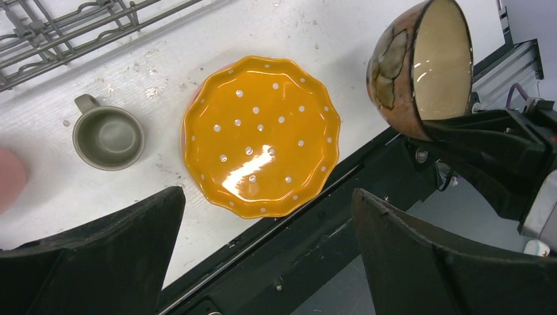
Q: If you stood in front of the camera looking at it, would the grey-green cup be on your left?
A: No.
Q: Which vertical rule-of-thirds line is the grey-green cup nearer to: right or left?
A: Left.
